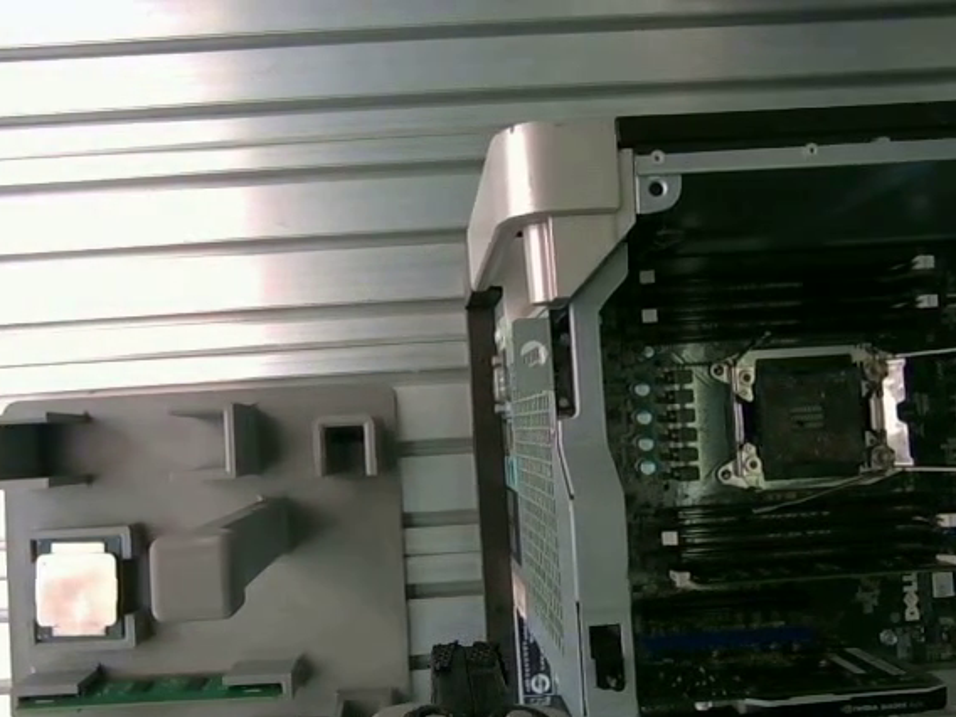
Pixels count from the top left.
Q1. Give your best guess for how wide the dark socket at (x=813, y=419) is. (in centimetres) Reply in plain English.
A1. The estimated width of the dark socket at (x=813, y=419) is 5.9 cm.

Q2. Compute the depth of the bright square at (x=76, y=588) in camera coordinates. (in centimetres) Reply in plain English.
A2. The bright square at (x=76, y=588) lies at roughly 35.0 cm from the camera.

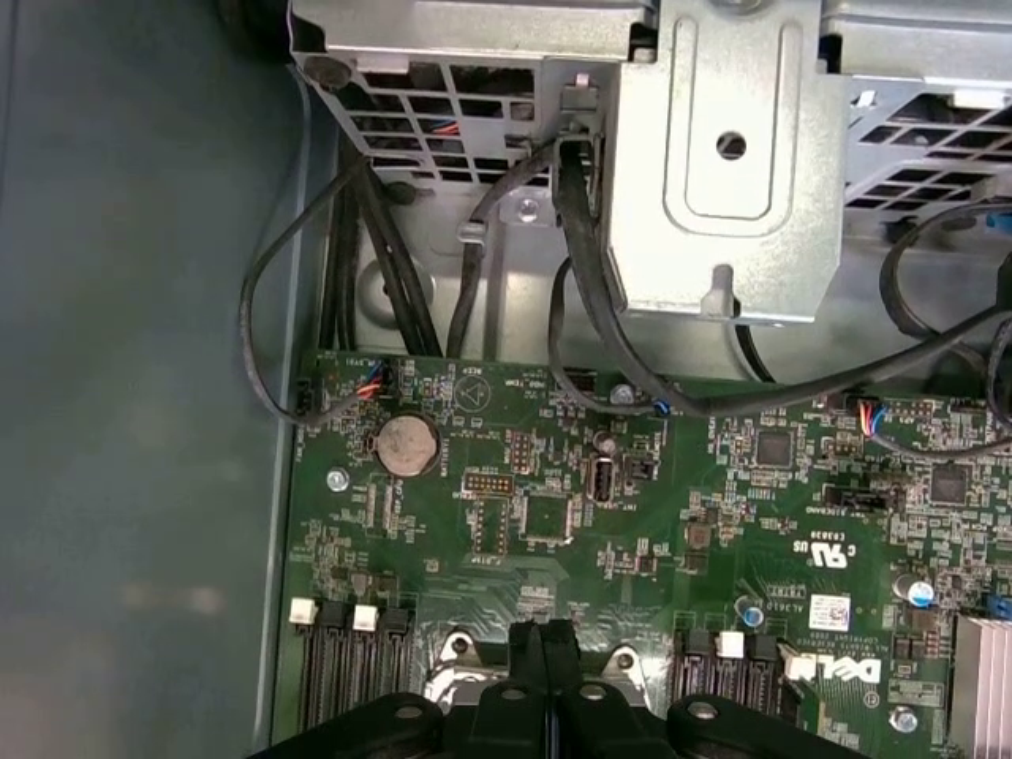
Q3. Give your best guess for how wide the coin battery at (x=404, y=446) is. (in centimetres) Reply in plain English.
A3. The estimated width of the coin battery at (x=404, y=446) is 2.2 cm.

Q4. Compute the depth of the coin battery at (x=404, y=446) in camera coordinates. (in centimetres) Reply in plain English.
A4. The coin battery at (x=404, y=446) lies at roughly 20.9 cm from the camera.

